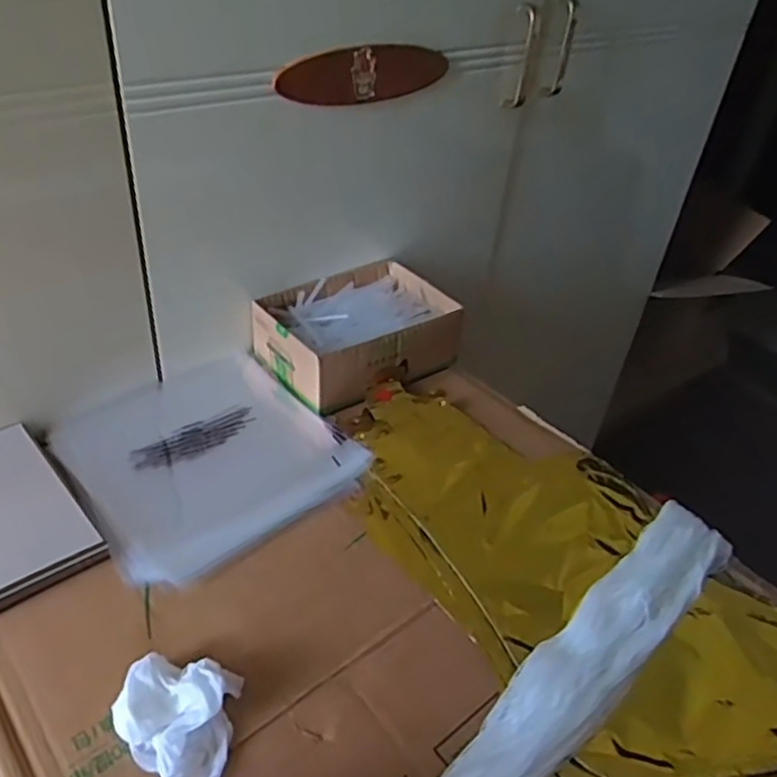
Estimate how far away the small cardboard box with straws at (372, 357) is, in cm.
72.5
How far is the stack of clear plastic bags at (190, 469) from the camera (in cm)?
61.5
